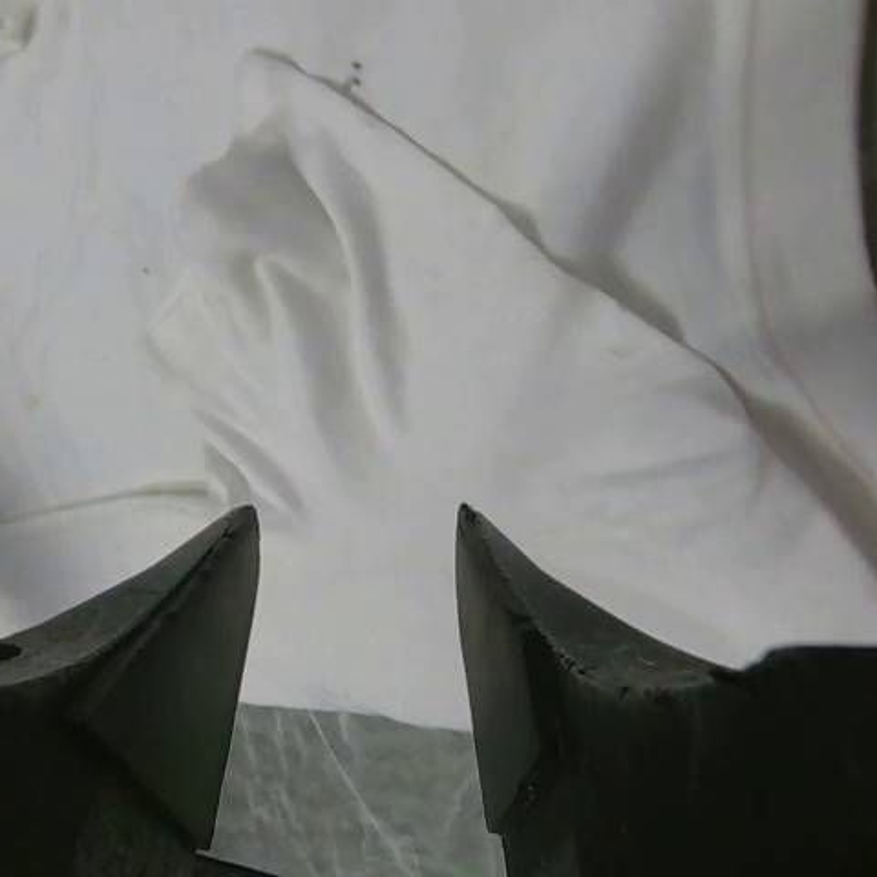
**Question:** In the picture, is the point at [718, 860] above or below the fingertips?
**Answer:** below

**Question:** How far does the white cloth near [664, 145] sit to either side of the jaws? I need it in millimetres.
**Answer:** right 75

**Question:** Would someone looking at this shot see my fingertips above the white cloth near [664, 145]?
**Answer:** no

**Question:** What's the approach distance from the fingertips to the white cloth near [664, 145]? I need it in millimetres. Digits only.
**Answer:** 86

